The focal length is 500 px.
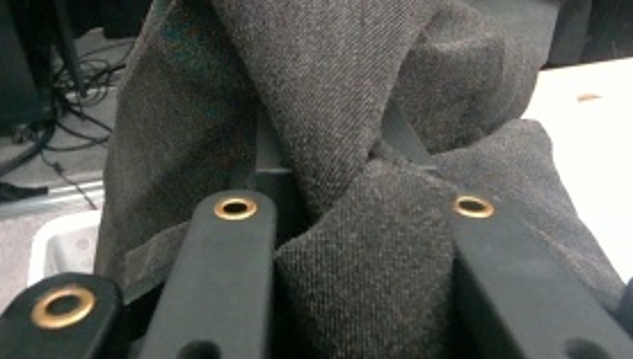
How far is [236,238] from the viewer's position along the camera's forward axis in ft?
0.23

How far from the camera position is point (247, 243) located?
0.07 metres

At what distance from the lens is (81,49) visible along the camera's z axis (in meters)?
1.97

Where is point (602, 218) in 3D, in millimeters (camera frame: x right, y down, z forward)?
(251, 34, 452)

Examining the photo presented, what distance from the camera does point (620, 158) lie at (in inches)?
20.55

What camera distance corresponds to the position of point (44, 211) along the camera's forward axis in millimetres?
1315

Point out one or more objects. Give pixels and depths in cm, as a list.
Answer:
- cloth (341, 104): 8.6 cm

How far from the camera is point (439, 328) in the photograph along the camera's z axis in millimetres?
71

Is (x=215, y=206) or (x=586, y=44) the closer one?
(x=215, y=206)

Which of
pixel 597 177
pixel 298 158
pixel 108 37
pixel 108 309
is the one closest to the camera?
pixel 108 309

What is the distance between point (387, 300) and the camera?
7.1 centimetres

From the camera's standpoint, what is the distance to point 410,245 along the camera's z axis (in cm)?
7.2

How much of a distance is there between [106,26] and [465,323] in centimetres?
227.4

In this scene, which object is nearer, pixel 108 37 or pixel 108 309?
pixel 108 309

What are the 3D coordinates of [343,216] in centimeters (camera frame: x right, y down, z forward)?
(0.4, 0.5, 7.3)

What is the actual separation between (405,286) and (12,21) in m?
1.59
